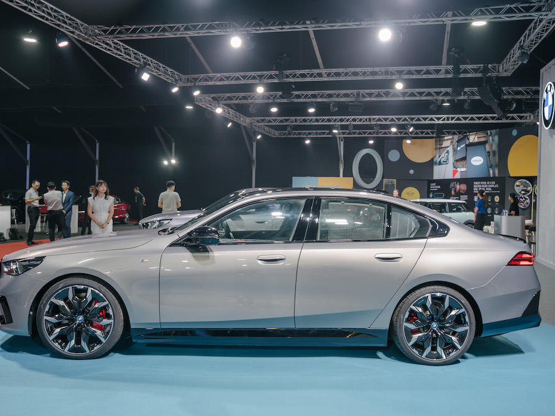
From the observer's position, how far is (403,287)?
3.24 m

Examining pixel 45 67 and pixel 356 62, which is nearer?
pixel 356 62

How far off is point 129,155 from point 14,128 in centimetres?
528

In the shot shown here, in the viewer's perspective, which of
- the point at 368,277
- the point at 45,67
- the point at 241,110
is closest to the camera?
the point at 368,277

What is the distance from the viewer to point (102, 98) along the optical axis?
575 inches

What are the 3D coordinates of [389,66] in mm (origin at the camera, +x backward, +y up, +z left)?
(-11821, 3939, -3105)

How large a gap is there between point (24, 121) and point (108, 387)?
20858mm

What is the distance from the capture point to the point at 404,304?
328cm

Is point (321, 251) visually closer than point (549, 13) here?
Yes

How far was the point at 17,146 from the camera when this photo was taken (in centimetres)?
2036

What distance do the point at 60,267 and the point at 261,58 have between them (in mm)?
10223

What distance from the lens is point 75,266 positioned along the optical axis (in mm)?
3256

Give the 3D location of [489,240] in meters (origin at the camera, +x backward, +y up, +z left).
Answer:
(-3.42, -0.26, -1.70)

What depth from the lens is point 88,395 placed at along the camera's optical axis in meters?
2.78

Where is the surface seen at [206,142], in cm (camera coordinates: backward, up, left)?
(-2189, 338, 367)

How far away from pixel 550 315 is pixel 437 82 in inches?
371

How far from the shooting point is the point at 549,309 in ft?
16.8

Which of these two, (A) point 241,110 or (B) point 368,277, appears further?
(A) point 241,110

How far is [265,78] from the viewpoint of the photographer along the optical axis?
13.0m

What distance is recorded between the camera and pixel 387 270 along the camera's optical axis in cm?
323

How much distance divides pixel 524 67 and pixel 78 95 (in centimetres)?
1406

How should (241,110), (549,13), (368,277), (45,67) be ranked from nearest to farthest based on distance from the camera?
1. (368,277)
2. (549,13)
3. (45,67)
4. (241,110)

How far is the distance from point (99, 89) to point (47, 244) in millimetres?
12617
